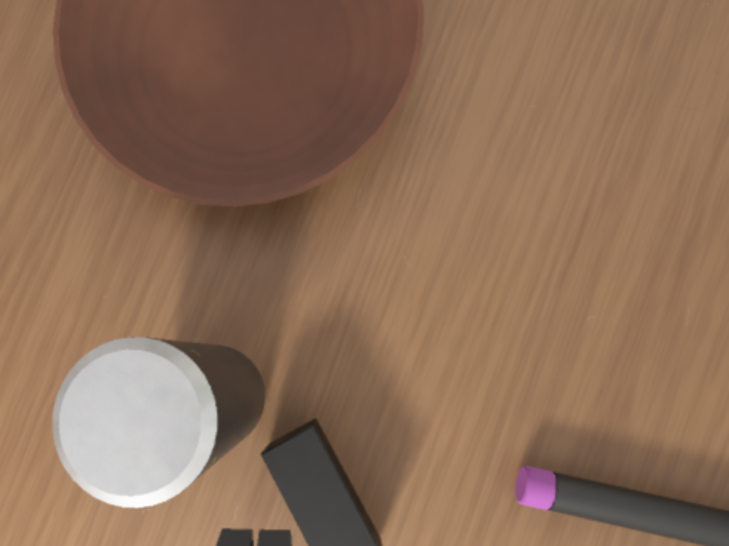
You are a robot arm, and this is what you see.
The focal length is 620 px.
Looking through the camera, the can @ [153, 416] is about 183 millimetres away.
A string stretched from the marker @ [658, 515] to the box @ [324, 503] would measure 155 millimetres.
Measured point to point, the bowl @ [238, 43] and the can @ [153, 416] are 228 millimetres apart.
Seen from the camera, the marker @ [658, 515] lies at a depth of 298 millimetres.
